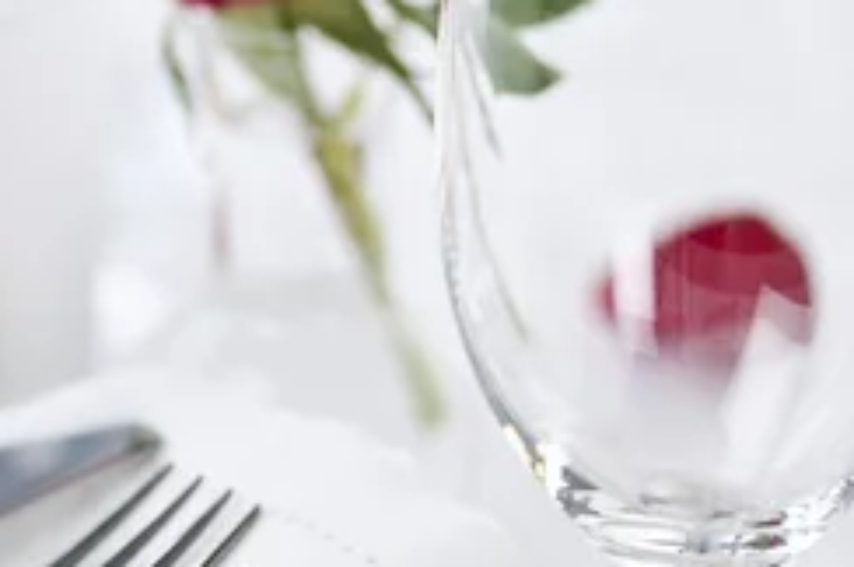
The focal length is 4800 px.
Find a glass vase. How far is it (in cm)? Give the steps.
Location: (302, 229)
Edges: (239, 19), (351, 421)
Apparent span = √((351 − 239)² + (421 − 19)²) = 417 px
Real span ≈ 6.8 cm
Distance = focal length × real span ÷ apparent span = 4800 × 6.8 ÷ 417 = 78.3 cm
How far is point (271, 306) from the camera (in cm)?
78.6
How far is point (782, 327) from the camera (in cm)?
61.4
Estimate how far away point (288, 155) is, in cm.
77.7
